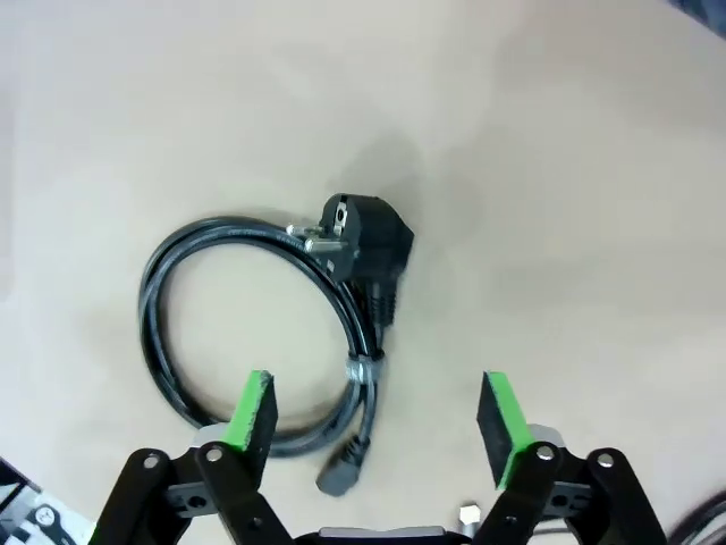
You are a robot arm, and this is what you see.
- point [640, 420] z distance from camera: 21.0 cm
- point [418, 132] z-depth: 17.5 cm
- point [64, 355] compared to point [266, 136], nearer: point [266, 136]
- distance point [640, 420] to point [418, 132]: 22.3 cm
